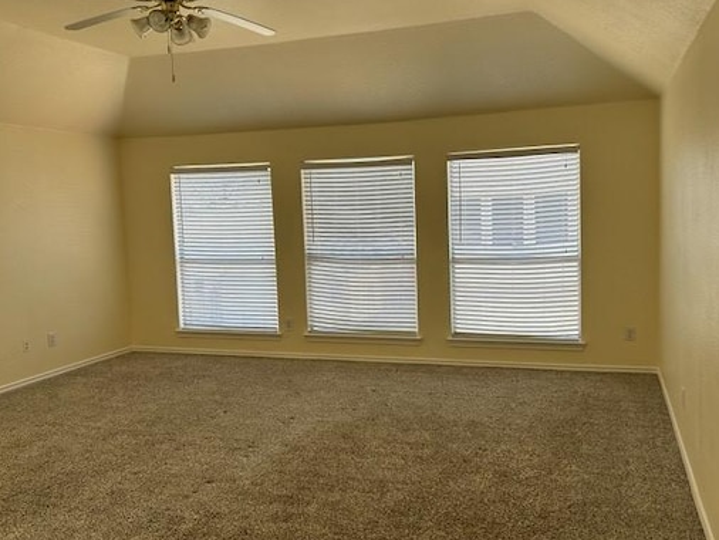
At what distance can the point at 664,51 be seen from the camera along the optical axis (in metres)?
3.46

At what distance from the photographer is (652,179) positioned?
5.12 meters

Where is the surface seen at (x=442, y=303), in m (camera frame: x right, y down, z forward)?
(0.77, 0.31, 5.86)

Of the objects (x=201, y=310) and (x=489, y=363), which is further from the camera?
(x=201, y=310)

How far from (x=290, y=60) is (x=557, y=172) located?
7.94 feet

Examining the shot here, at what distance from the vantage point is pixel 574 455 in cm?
362

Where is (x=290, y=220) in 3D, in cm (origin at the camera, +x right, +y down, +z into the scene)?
(-68, -49, 630)

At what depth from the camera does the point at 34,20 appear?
4.26 metres

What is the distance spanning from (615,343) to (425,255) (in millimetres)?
1828

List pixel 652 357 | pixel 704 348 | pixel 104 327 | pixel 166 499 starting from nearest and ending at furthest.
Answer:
pixel 704 348 → pixel 166 499 → pixel 652 357 → pixel 104 327

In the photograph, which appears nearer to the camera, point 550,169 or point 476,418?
point 476,418

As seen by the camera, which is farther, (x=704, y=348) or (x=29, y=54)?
(x=29, y=54)

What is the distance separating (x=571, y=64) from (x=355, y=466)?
3.33 meters

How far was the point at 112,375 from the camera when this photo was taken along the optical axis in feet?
19.3

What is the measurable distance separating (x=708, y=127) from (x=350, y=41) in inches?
114

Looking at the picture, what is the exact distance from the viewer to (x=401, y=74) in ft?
16.6

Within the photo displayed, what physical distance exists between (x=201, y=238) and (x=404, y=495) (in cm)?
424

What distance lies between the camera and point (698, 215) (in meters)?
2.86

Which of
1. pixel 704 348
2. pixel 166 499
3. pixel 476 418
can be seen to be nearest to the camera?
pixel 704 348

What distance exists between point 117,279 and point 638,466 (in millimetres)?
5391

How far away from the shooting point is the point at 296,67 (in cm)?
519

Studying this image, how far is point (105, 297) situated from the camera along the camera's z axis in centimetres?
661

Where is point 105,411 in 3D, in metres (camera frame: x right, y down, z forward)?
(-1.92, 1.07, 4.83)
